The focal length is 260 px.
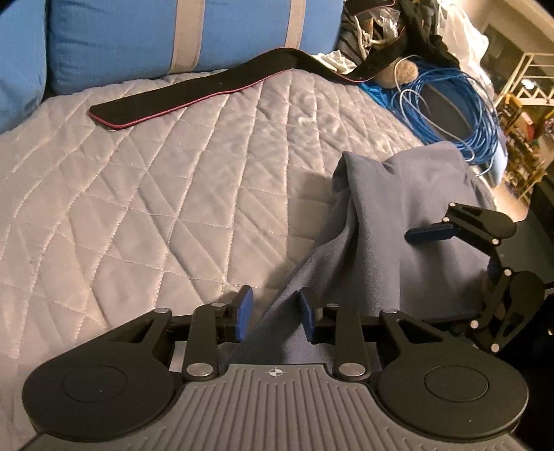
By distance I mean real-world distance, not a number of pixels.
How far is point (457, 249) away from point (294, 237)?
198mm

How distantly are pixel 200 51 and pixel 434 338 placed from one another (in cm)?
40.9

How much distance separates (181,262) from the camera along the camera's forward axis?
0.161 metres

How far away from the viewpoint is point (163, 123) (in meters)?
0.241

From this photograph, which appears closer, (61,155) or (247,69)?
(61,155)

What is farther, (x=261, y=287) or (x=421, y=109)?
(x=421, y=109)

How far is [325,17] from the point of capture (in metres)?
0.395

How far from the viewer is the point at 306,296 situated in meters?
0.132

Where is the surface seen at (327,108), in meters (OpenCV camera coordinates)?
(0.081, -0.191, 0.357)

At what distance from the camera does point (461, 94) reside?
460 millimetres

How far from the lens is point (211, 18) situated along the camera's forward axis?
10.43 inches

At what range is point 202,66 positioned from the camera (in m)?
0.319

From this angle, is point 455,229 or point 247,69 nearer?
point 455,229

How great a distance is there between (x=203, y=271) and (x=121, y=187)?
99 mm

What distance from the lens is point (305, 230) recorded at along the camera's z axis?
21.1 centimetres

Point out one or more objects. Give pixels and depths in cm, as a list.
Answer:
- blue-grey fleece cloth (398, 207): 23.8 cm
- quilted grey bedspread (138, 207): 17.3 cm

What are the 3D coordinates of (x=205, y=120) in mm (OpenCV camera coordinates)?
(-78, -127, 266)

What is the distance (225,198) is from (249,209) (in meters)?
0.022
